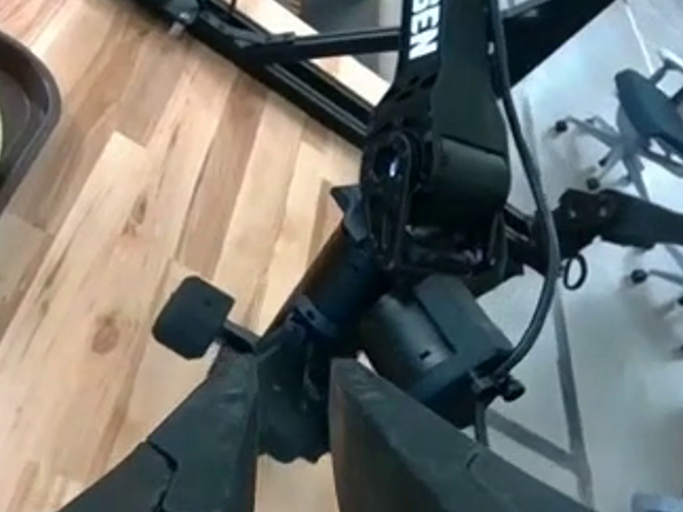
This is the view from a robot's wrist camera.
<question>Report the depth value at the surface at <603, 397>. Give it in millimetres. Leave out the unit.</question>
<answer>2905</answer>
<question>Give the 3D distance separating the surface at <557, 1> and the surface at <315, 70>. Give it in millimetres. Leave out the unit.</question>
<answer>280</answer>
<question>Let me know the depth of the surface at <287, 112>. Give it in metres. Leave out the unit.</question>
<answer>0.797</answer>
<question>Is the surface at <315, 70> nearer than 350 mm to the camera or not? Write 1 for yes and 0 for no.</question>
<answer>0</answer>
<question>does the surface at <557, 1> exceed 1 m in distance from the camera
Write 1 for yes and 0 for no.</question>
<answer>0</answer>
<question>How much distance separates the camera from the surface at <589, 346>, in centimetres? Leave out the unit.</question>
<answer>306.4</answer>
